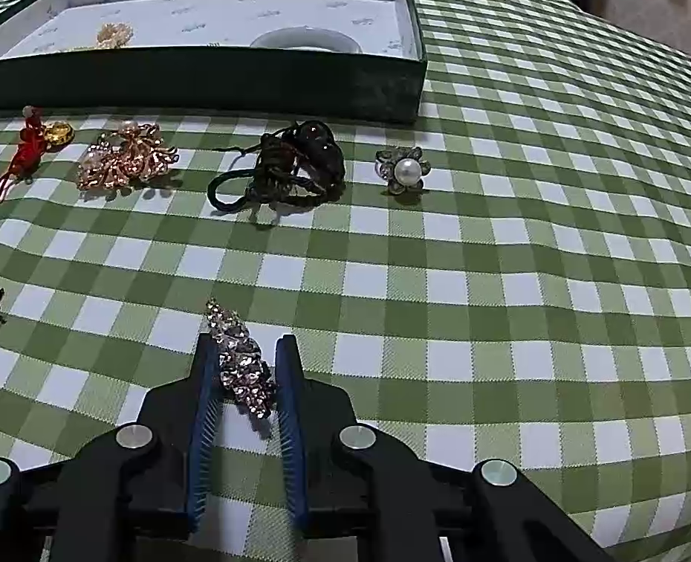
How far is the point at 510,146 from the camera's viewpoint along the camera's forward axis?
0.715 feet

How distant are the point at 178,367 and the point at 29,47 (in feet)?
1.090

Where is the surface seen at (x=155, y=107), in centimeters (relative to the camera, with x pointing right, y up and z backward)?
(-9.9, 9.3, -21.7)

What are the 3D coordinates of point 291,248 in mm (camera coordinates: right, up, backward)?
(-19, 12, -164)

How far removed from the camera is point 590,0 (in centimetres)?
131.3

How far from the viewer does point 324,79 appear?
0.657 ft

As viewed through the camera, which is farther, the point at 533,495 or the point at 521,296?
the point at 521,296

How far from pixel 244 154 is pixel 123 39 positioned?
0.176 m

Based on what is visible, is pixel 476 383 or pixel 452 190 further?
pixel 452 190

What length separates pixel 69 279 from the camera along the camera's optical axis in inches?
5.72

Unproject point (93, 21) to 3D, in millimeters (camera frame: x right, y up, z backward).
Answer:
(-208, 224, -304)

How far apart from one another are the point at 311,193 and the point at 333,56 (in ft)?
0.219

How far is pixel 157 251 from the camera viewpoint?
158mm

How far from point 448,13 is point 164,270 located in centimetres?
33.5

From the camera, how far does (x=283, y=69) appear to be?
19.7 centimetres

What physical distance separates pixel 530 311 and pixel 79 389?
0.151 m

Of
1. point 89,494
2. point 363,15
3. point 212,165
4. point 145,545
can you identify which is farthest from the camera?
point 363,15

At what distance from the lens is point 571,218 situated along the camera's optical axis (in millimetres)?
188

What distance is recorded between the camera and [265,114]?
21.8cm

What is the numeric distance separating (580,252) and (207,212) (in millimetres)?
155

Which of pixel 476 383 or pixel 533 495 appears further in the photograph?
pixel 476 383

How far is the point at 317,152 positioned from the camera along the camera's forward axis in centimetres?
18.2

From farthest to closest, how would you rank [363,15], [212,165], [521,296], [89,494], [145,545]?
1. [363,15]
2. [212,165]
3. [521,296]
4. [145,545]
5. [89,494]
